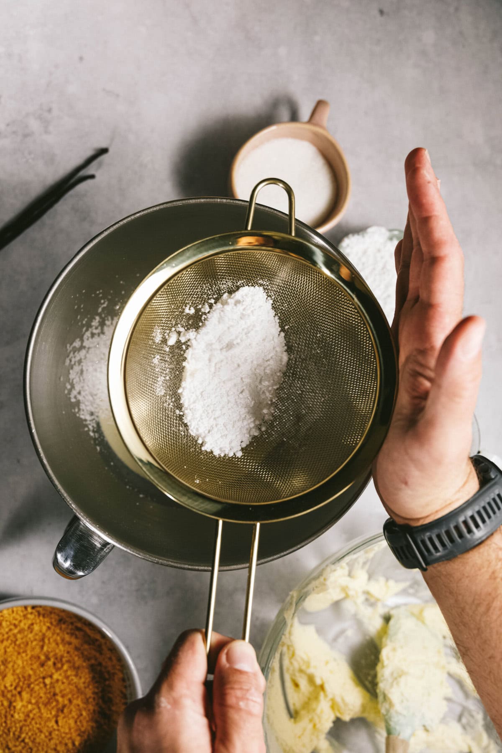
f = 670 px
In the comparison between the small ceramic bowl with handle at <314, 139> and the gold mesh sieve at <308, 390>, the closer to the camera is the gold mesh sieve.
The span of the pile of white flour at <233, 370> from edge to edge is 64 mm.
The physical width of the gold mesh sieve at <308, 390> comes out to 165 mm.
